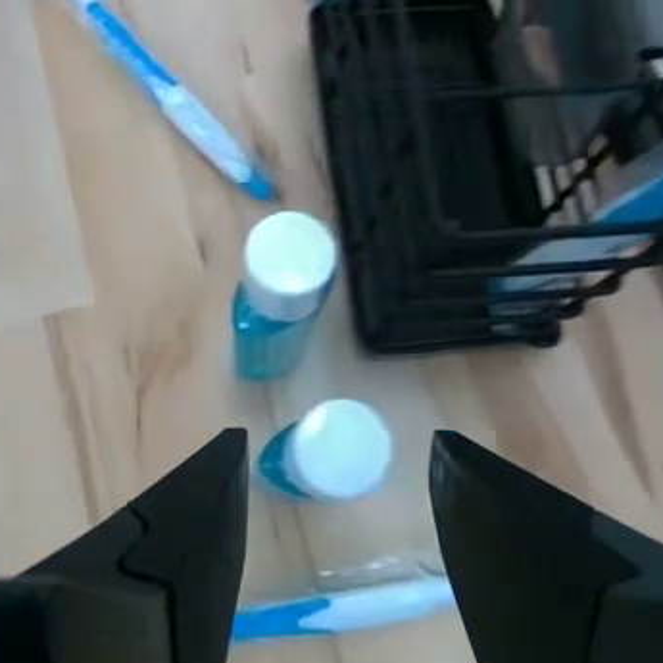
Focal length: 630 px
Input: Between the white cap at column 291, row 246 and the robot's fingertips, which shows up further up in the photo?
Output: The white cap at column 291, row 246.
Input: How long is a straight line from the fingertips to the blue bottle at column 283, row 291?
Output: ~5.3cm.
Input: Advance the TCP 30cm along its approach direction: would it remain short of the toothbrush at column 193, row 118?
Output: Nope.
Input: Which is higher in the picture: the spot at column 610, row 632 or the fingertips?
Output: The fingertips.
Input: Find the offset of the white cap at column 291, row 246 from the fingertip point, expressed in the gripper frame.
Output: 0.8cm to the left, 2.5cm up and 5.6cm forward.
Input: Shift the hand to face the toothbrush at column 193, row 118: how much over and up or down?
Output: 4.7cm to the left and 5.4cm up.
